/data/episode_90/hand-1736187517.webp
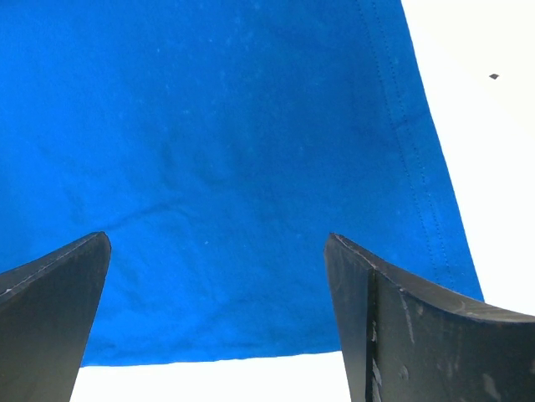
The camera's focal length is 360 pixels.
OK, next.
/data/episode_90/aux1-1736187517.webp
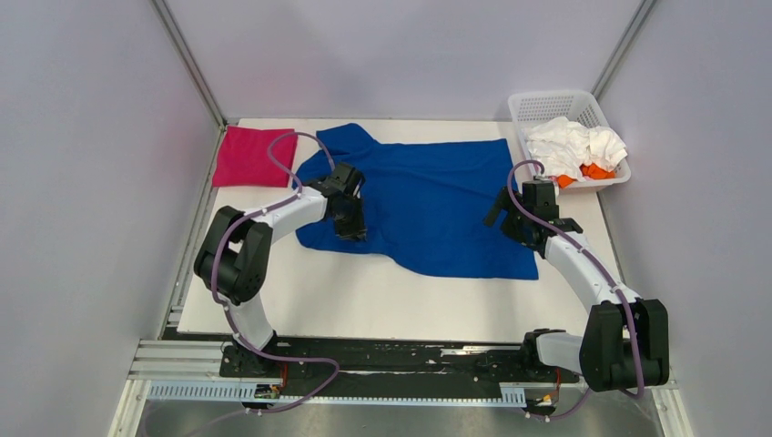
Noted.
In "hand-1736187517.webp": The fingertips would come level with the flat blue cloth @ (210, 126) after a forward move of 89 mm.
